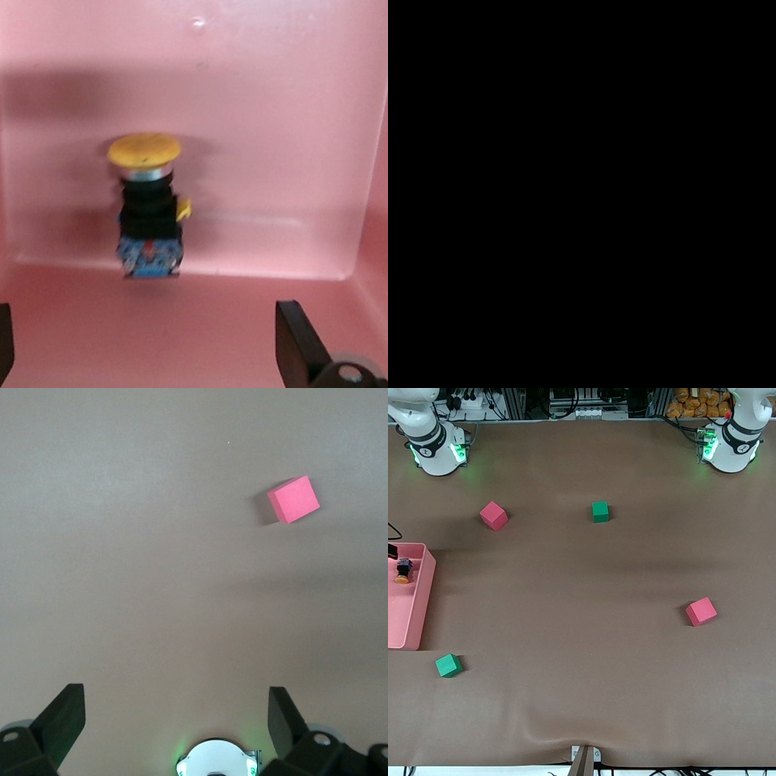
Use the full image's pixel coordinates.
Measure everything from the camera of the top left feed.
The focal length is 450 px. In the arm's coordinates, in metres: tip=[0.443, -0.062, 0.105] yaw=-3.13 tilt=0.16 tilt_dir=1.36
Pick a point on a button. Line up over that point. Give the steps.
Button: at (146, 209)
Going straight down, the gripper lands at: (157, 215)
Offset right in the image ≈ -0.006 m
Offset up in the image ≈ 0.004 m
Image right, in the arm's axes = (cos(yaw), sin(yaw)) = (cos(-3.13), sin(-3.13)) = (-1.000, -0.012)
Image up, in the arm's axes = (-sin(yaw), cos(yaw)) = (0.012, -1.000)
Move = offset right · image right + offset up · image up = -0.006 · (-1.000, -0.012) + 0.004 · (0.012, -1.000) = (0.006, -0.004) m
Goal = tip + move = (0.443, -0.062) + (0.006, -0.004) = (0.449, -0.066) m
Distance to move = √(0.006² + (-0.004)²) = 0.007 m
Lined up to begin with (within 0.02 m)? 0.007 < 0.02, so yes
